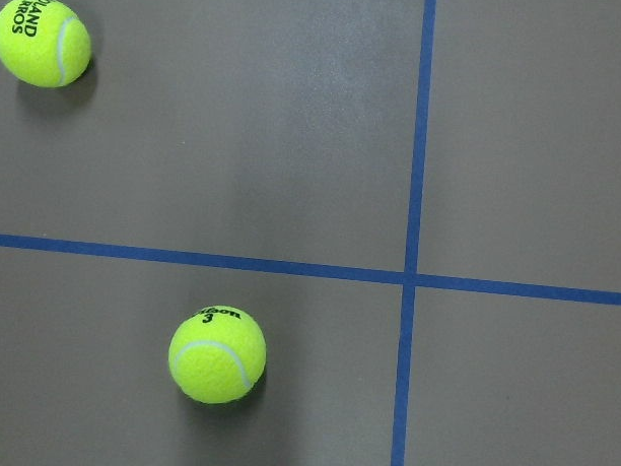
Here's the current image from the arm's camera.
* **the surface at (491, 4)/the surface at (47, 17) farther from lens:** surface at (491, 4)
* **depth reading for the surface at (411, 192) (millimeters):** 389
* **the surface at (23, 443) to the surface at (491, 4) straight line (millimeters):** 534
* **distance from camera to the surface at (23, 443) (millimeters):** 370
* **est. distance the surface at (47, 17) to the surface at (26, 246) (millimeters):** 182
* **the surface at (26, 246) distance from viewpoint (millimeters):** 389
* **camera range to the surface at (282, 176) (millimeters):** 393
